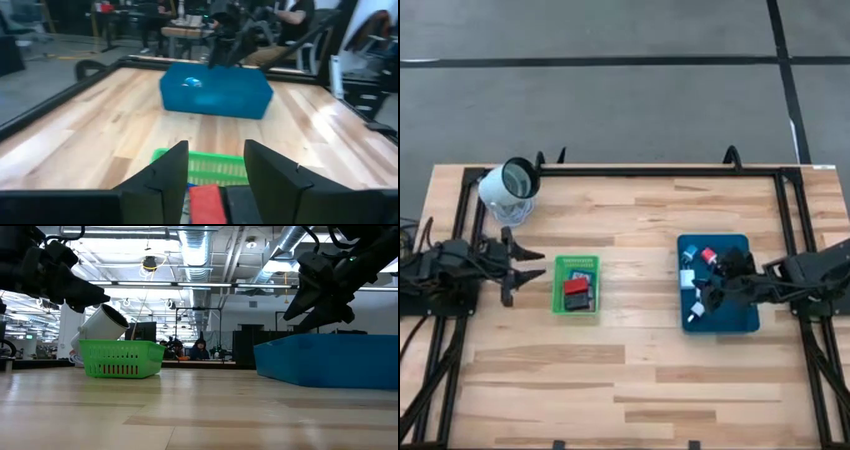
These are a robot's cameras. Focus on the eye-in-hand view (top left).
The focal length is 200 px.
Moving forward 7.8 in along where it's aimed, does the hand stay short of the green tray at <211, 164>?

Nope.

